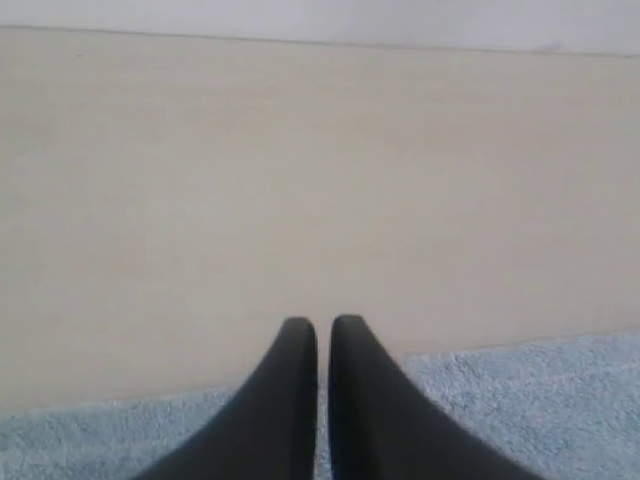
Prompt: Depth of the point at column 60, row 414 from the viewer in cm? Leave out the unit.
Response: 30.8

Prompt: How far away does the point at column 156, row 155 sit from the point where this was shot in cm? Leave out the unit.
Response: 40.9

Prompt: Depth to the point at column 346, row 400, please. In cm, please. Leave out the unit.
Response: 9.0

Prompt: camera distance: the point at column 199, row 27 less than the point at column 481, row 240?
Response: No.

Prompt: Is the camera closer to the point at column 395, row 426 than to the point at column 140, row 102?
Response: Yes.

